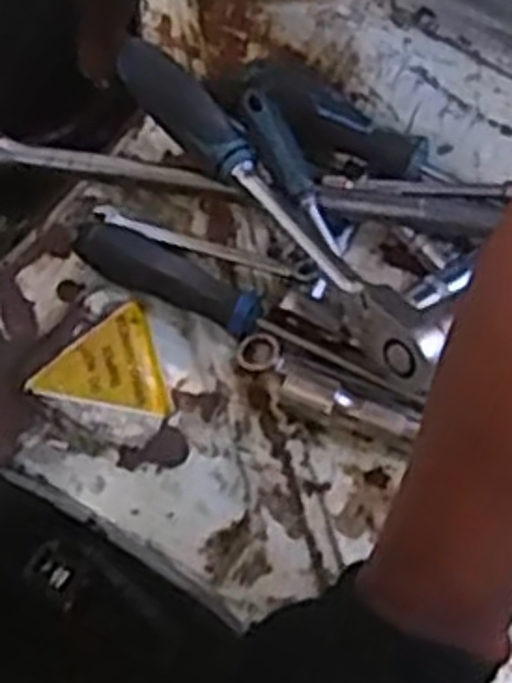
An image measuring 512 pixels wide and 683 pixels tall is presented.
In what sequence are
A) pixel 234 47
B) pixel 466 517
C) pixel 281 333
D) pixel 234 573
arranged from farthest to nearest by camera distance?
pixel 234 47, pixel 281 333, pixel 234 573, pixel 466 517

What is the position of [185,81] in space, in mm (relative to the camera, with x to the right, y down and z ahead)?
(-37, -136, 586)

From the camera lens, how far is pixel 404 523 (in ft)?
1.373

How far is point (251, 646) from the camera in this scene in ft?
1.538

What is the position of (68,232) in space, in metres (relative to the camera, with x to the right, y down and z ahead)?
(-0.098, -0.057, 0.591)

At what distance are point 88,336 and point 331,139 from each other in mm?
176

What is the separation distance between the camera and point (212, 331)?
1.864ft

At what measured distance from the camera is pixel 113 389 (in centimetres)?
54.1

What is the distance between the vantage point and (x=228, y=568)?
498 mm

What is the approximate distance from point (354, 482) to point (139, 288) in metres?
0.143

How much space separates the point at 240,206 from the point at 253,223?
0.011 m

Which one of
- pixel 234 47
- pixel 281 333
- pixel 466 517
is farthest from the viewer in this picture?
pixel 234 47

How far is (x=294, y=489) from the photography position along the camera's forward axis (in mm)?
521

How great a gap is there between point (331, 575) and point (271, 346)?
11.6cm

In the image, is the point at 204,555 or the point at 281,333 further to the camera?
the point at 281,333

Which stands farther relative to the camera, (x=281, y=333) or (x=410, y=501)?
(x=281, y=333)

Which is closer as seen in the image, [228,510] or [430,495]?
[430,495]

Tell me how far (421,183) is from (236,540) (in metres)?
0.215

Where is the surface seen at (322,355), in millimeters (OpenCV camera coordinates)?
(32, 6, 561)

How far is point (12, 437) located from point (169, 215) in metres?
0.145

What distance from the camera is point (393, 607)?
1.411 ft

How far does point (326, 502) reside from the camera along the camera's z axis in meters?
0.520

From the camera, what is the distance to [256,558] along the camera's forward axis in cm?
49.9
